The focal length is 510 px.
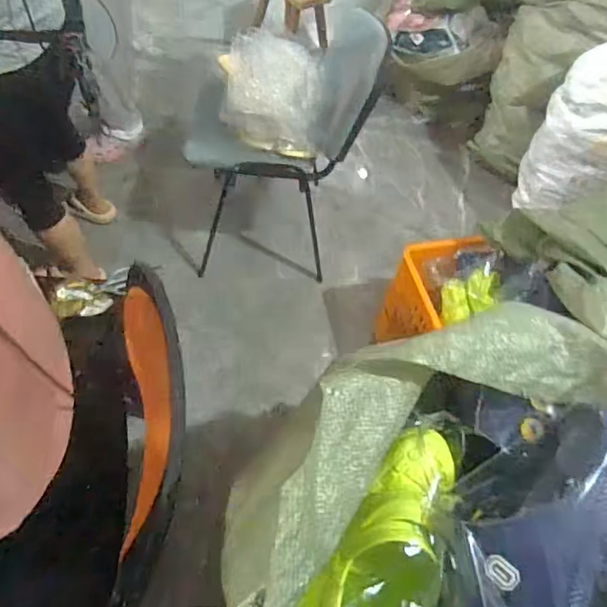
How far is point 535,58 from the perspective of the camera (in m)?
1.523

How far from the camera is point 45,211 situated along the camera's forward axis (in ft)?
4.261

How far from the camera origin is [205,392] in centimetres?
142.7

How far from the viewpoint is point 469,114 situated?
6.185 feet

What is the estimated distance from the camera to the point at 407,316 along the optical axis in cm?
129.2

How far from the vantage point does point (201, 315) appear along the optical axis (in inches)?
58.54

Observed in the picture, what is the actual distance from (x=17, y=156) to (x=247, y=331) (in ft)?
2.500

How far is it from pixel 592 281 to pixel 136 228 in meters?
1.261

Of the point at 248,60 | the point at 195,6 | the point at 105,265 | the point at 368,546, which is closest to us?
the point at 368,546

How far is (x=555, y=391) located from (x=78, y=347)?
993mm

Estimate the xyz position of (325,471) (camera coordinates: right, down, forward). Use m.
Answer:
(0.018, 0.144, 0.466)

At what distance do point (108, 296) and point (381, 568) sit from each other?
947 mm

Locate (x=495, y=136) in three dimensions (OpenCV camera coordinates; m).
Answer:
(0.671, -0.591, 1.753)

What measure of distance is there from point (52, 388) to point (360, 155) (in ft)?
5.031

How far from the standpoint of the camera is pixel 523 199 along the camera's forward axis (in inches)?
62.34

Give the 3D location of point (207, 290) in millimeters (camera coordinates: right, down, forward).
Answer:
(-286, -45, 1510)

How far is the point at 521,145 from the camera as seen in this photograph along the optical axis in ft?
5.438

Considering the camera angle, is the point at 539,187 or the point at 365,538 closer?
the point at 365,538

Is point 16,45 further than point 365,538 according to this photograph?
Yes

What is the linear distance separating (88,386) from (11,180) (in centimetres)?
53.5

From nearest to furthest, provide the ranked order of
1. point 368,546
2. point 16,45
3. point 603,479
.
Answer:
point 603,479 < point 368,546 < point 16,45

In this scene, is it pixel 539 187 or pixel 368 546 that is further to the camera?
pixel 539 187

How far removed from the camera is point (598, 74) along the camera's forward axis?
131.7 cm
